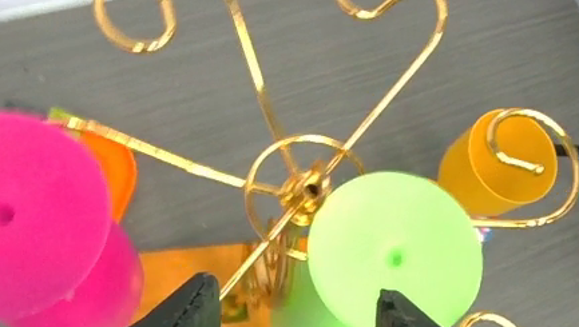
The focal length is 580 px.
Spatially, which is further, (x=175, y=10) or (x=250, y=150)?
(x=175, y=10)

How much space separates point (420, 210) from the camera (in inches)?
9.95

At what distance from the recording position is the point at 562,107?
2.377 ft

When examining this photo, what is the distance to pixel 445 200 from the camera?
0.255 m

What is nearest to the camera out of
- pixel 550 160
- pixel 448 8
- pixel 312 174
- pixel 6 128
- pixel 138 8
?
pixel 6 128

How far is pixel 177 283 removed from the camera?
1.700 ft

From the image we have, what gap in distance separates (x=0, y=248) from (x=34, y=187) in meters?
0.025

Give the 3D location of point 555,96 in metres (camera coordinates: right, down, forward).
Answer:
(0.337, -0.084, 0.727)

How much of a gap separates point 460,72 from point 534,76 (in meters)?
0.105

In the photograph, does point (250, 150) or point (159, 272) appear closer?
point (159, 272)

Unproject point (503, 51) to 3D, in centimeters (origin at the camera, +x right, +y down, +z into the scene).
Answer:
(27.1, -14.0, 73.5)

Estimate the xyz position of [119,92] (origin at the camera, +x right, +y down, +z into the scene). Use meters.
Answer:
(-0.171, -0.070, 0.601)

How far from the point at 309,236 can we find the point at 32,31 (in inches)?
18.83

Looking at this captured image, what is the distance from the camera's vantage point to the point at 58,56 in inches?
23.65

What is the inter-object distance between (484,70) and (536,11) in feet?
0.442

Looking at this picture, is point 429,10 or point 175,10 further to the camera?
point 429,10

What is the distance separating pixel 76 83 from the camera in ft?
1.952

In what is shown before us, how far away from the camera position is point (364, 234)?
24.5 centimetres

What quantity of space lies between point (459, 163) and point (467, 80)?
25.4cm

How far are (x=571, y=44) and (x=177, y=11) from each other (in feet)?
1.666

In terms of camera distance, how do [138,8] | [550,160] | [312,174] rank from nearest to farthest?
1. [312,174]
2. [550,160]
3. [138,8]

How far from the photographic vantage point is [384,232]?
0.810 ft

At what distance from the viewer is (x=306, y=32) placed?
2.226 ft
